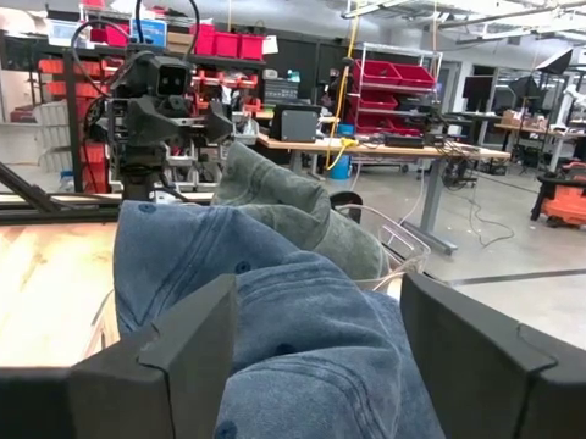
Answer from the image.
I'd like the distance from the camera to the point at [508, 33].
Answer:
5.26 meters
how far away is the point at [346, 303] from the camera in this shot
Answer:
0.21 meters
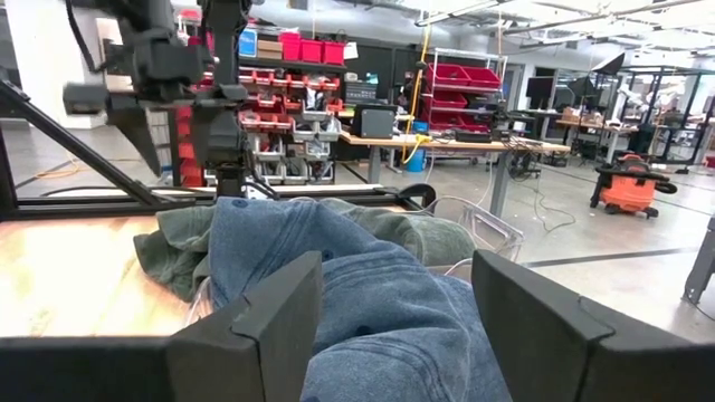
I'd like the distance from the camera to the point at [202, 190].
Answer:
0.77 meters
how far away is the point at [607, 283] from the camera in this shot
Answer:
2.37 meters
